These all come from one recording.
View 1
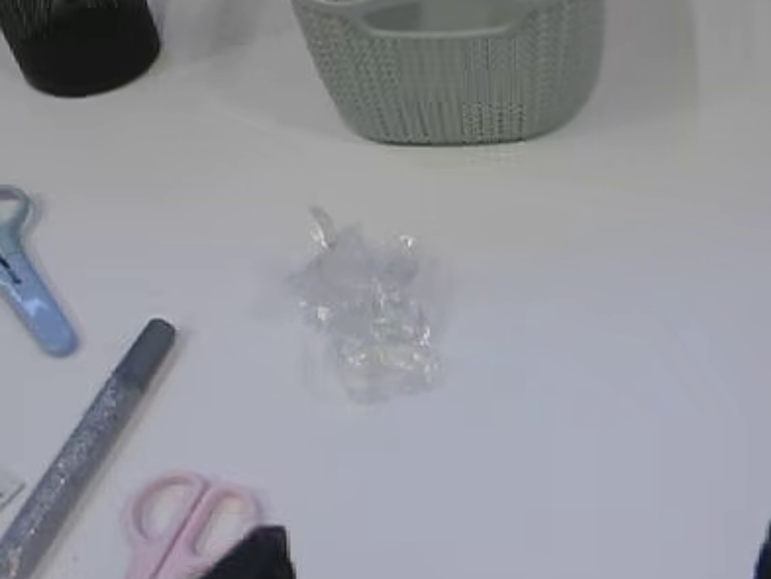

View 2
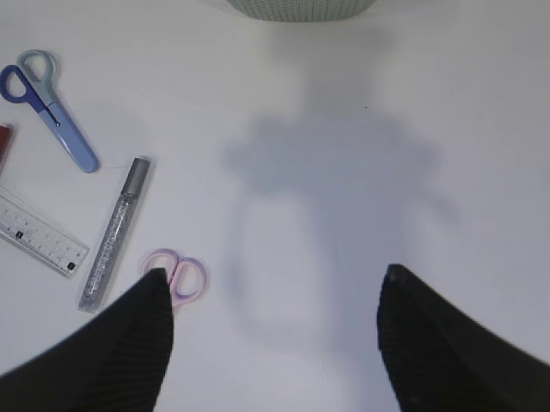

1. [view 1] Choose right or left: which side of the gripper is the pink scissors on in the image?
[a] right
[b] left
b
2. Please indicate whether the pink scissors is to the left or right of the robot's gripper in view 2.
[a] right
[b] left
b
